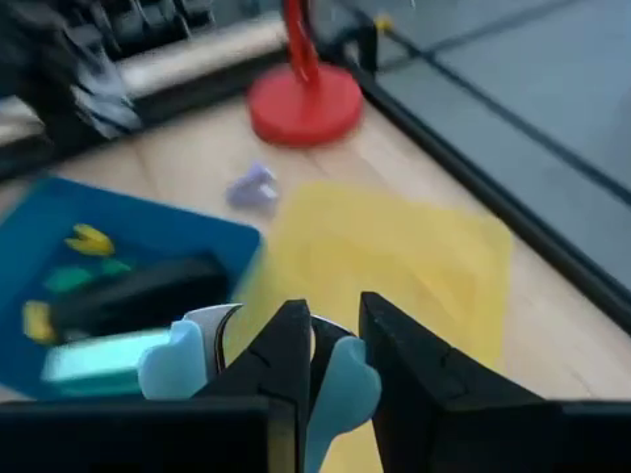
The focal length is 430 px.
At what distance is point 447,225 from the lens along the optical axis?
0.370m

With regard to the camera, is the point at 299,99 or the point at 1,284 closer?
the point at 1,284

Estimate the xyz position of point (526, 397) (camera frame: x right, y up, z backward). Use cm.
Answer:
(2.9, -2.2, -5.9)

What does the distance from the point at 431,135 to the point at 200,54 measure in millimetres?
376

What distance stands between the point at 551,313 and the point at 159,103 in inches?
20.16

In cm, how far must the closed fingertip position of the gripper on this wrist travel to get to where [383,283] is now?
29.4

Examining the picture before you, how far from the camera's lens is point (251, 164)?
50.2cm

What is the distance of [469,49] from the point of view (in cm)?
220.3

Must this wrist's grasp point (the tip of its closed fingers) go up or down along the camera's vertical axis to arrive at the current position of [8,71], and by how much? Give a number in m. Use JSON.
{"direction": "up", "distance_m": 0.146}

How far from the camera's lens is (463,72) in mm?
2072

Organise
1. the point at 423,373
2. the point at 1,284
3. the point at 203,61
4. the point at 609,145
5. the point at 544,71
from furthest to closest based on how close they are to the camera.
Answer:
1. the point at 544,71
2. the point at 609,145
3. the point at 203,61
4. the point at 1,284
5. the point at 423,373

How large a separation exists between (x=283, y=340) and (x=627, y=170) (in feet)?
6.385

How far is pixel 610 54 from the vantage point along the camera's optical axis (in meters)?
2.117

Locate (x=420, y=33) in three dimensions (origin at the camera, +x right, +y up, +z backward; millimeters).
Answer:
(561, 1100, -2323)

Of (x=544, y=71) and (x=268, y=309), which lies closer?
(x=268, y=309)

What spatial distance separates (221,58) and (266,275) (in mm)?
402

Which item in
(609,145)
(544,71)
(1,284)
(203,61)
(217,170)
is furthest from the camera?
(544,71)

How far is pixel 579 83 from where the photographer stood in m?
1.975

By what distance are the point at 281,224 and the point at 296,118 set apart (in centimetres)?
15.1

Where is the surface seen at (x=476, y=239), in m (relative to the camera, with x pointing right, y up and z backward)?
(0.135, -0.003, -0.366)

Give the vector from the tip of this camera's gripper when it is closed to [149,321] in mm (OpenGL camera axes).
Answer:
(-148, -54, -247)

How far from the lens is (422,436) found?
0.063 metres

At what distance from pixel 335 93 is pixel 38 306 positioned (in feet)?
1.330

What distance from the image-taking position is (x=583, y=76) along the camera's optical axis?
6.595ft

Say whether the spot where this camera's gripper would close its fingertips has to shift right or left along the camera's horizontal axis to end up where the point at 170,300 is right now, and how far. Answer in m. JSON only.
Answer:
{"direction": "left", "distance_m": 0.129}

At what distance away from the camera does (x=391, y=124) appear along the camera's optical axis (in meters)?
0.536

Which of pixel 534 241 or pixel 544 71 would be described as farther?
pixel 544 71
